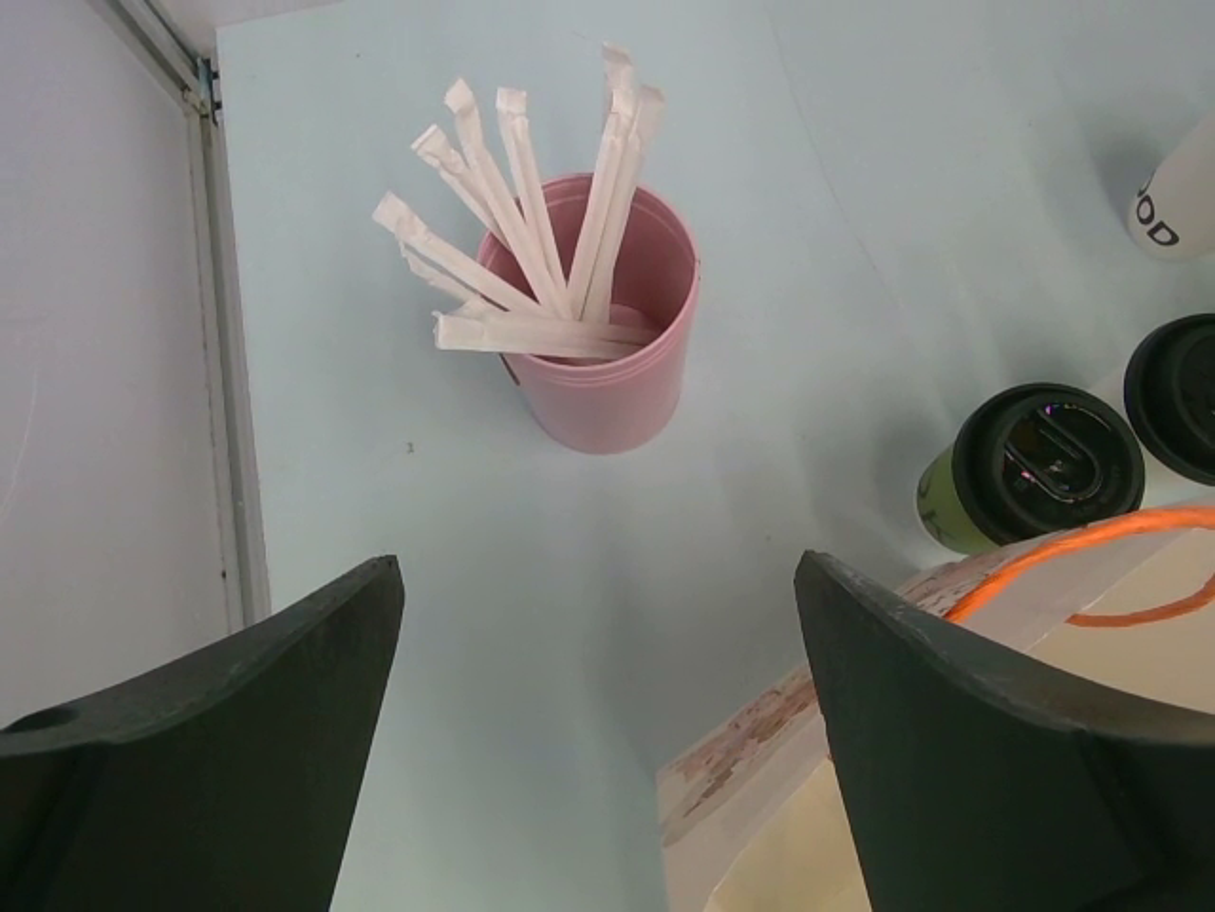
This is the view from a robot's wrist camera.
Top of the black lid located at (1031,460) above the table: 117 mm
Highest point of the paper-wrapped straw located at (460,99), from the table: 209 mm
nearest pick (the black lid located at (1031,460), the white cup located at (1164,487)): the black lid
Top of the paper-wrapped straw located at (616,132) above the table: 194 mm
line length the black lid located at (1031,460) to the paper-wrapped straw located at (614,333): 222 mm
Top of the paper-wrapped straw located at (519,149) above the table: 192 mm
